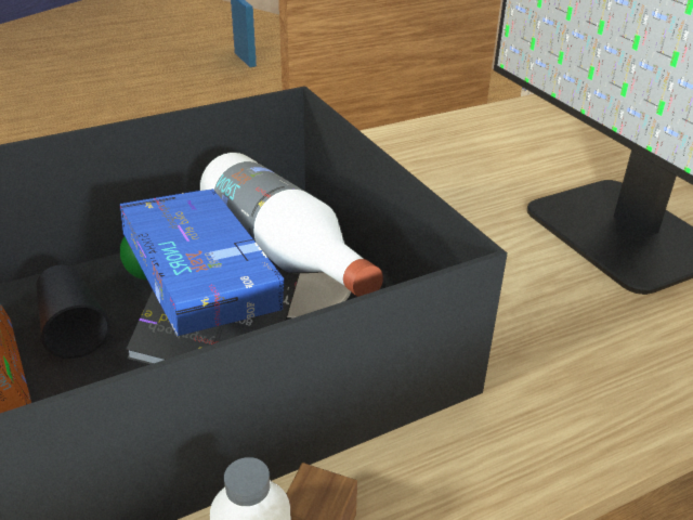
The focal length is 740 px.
Depth estimate for the box located at 200,261, please. ~661 millimetres
dist the box located at 200,261 to the bottle located at 288,222? ~89 millimetres
Does the camera see the point at 350,267 from a shorter distance than the point at 258,119? yep
